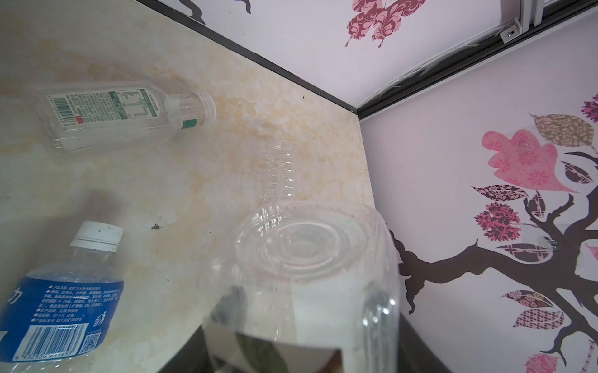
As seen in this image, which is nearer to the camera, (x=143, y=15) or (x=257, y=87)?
(x=143, y=15)

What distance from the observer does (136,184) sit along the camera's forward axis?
0.243 meters

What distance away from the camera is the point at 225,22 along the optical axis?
15.17 inches

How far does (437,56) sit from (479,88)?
0.138 m

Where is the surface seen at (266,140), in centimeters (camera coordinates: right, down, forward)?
(-6.8, -6.7, 40.0)

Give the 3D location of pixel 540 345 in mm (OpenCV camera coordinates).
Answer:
(510, 339, 446)

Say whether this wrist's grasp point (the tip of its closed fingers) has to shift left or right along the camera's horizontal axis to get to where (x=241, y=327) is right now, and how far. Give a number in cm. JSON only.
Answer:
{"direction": "left", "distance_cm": 3.1}

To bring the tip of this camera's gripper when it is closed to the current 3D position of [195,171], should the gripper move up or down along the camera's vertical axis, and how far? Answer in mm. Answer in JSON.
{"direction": "up", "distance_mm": 59}

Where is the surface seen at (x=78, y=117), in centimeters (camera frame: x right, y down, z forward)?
(-19.0, -4.8, 17.7)

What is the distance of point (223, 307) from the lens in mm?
86

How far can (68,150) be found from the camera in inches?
8.29

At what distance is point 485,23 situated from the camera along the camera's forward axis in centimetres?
48.8

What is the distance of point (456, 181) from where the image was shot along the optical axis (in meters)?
0.565

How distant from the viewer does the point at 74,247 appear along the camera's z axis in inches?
6.76

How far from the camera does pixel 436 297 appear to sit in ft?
1.928

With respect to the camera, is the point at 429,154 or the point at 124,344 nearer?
the point at 124,344

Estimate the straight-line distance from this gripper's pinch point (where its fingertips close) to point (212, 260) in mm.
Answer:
229

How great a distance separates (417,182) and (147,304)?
667 mm

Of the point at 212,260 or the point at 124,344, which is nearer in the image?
the point at 124,344

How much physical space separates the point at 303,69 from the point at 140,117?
418mm

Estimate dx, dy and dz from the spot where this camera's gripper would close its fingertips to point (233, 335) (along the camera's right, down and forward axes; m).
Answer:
(-0.027, 0.008, -0.011)

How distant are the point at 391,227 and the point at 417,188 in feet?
0.476

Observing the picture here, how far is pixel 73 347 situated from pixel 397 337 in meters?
0.220

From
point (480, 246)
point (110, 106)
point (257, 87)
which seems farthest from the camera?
point (480, 246)

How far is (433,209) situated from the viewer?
60.0 centimetres

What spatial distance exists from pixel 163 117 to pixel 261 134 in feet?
0.598

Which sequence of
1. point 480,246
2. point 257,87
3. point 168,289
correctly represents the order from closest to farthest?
point 168,289
point 257,87
point 480,246
